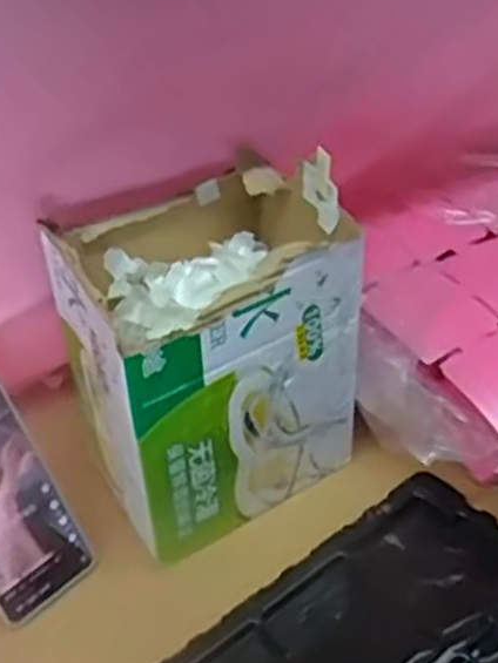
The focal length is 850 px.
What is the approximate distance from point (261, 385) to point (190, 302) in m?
0.09

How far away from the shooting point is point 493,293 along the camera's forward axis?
70.6cm

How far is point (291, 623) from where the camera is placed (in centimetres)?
57.4

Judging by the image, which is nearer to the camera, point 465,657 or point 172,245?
point 465,657

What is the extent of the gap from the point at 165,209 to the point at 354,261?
14.7 centimetres

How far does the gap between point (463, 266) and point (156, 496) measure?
0.34 meters

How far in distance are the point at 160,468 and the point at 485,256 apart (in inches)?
14.39

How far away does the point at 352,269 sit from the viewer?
1.903ft

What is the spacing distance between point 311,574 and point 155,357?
0.21 meters

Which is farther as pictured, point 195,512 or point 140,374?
point 195,512

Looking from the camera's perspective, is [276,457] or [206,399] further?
[276,457]

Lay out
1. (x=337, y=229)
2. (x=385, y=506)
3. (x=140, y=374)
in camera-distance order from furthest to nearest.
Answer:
(x=385, y=506) → (x=337, y=229) → (x=140, y=374)

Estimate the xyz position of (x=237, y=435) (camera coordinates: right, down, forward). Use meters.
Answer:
(-0.008, 0.073, 0.595)

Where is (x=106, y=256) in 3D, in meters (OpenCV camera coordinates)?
(-0.105, -0.055, 0.622)

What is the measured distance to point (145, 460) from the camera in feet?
1.80

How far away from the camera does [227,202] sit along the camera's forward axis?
65.8cm

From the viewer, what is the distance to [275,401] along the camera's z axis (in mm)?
599

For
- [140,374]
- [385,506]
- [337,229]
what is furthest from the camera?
[385,506]

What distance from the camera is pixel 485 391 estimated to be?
62.4 cm

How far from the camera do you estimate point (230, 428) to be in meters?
0.59

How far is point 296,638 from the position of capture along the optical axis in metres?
0.57

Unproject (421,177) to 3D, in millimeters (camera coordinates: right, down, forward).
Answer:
(167, -150, 835)

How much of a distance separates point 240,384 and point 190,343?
0.06 m
